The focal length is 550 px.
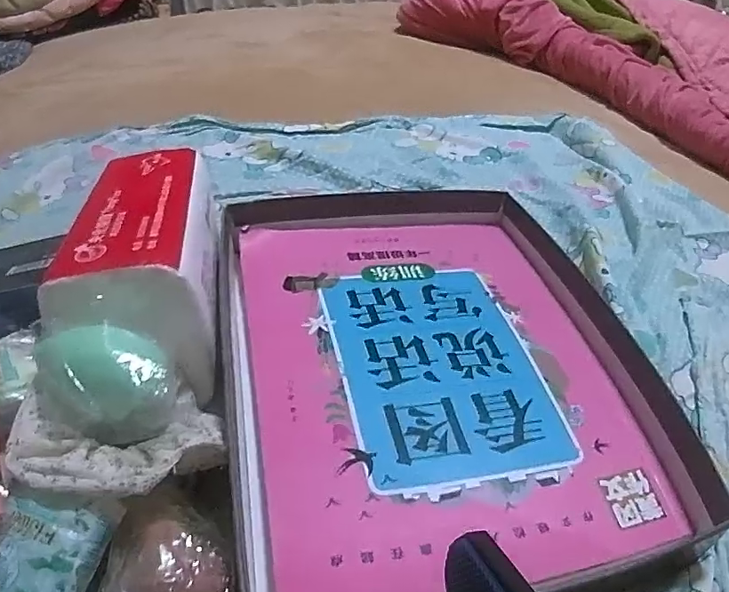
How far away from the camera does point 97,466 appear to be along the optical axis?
0.170 meters

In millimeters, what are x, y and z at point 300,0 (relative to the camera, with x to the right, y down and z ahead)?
(-237, -1571, 2605)

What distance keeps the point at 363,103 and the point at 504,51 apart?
1.548ft

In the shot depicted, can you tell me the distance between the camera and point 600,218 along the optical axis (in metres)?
0.473

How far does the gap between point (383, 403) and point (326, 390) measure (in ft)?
0.100

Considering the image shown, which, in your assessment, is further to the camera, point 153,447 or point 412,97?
point 412,97

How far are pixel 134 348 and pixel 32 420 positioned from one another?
0.052 metres

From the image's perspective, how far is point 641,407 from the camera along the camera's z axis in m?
0.279

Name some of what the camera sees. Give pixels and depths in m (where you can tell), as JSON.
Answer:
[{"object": "brown wrapped puff", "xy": [172, 572], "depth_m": 0.166}, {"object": "green sponge egg", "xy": [101, 386], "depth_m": 0.188}, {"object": "dark box", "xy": [706, 484]}, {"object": "green tissue pack", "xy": [39, 581], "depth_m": 0.143}, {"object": "red tissue box", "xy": [137, 226], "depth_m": 0.261}, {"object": "pink book", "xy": [448, 395], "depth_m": 0.286}]

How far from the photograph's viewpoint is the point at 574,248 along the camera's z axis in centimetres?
41.8

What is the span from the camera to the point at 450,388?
28.9 cm

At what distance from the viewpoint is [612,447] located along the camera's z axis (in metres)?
0.265

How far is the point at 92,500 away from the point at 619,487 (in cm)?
24.1

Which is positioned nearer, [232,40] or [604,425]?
[604,425]

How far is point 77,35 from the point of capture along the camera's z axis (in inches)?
59.22

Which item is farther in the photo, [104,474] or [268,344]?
[268,344]

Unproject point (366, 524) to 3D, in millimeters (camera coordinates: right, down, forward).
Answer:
(4, 95, 219)

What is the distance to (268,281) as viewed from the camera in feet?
1.165
